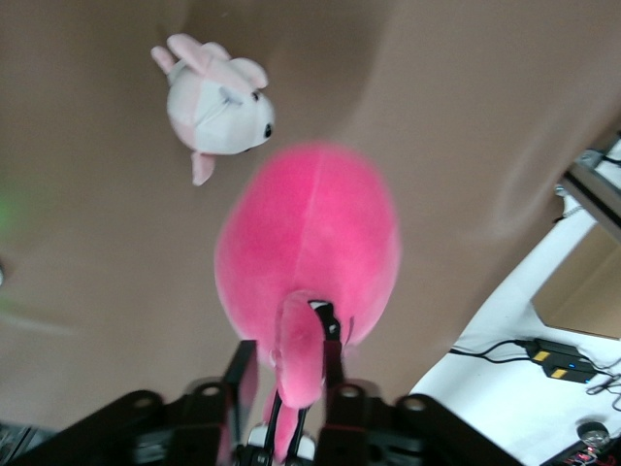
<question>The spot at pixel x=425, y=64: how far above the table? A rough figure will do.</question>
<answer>around 0 cm</answer>
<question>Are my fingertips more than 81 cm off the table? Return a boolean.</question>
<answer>false</answer>
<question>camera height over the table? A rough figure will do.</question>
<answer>around 53 cm</answer>
